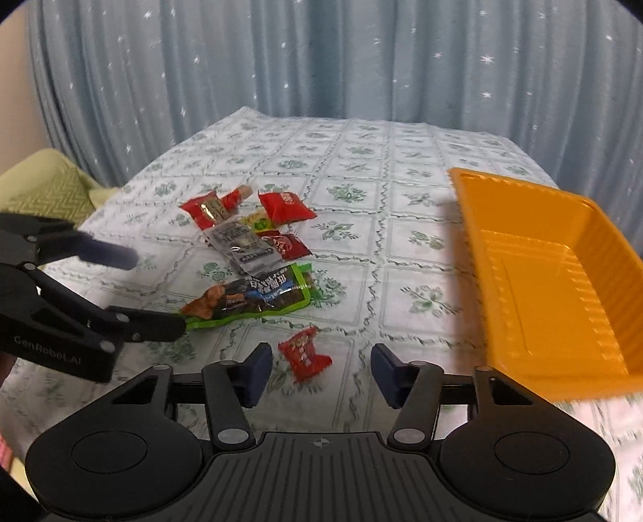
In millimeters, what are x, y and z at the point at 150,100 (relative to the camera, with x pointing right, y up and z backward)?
(-590, 615, -789)

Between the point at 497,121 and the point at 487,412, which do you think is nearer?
the point at 487,412

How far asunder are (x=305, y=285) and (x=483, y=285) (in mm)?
135

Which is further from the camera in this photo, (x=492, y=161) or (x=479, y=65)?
(x=479, y=65)

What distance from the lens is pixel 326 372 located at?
0.20 meters

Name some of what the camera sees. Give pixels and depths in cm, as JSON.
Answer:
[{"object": "tablecloth", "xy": [362, 160], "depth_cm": 47.6}, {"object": "orange tray", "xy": [563, 280], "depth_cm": 25.2}, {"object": "small red packet", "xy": [304, 357], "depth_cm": 20.4}]

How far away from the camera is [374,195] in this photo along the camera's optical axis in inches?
15.12

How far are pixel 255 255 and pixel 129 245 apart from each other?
0.651ft

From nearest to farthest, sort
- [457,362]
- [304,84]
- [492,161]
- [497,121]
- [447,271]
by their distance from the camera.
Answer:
[457,362]
[447,271]
[492,161]
[497,121]
[304,84]

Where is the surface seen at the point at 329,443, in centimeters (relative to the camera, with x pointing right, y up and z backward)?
(0.2, -3.4, -5.5)

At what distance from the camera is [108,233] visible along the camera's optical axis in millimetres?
365

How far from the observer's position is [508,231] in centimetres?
31.1

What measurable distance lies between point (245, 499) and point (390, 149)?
1.884 feet

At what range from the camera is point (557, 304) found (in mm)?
230

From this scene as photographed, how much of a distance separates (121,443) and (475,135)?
32.25 inches

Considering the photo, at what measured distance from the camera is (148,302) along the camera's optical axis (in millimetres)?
261

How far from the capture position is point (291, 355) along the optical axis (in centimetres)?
20.9

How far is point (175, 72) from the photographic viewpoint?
0.72 metres
